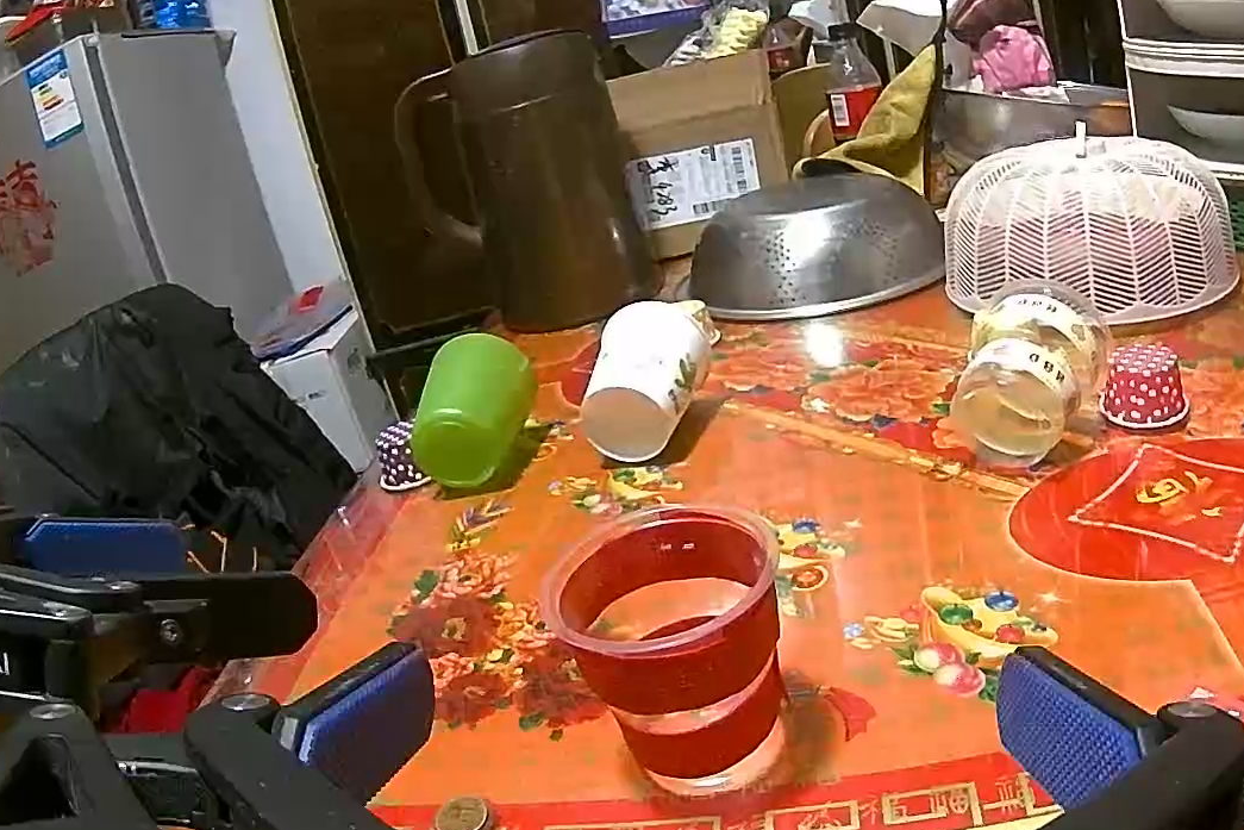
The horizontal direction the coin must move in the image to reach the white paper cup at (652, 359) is right.
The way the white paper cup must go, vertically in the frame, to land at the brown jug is up.
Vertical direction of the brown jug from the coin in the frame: up
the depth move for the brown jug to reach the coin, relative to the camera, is closer
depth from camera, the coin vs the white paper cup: closer
